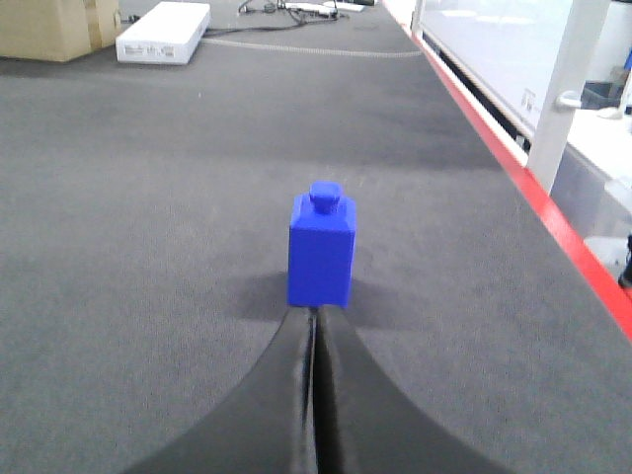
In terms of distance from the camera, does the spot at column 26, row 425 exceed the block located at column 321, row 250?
no
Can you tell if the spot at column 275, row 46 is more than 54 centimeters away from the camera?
yes
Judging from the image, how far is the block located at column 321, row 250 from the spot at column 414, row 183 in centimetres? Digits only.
27.8
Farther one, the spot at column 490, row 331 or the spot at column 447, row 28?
spot at column 447, row 28
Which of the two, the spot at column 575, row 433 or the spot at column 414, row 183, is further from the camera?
spot at column 414, row 183
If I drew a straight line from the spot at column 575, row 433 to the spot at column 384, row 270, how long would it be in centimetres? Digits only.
18.2
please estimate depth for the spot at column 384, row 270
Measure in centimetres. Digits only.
42.5
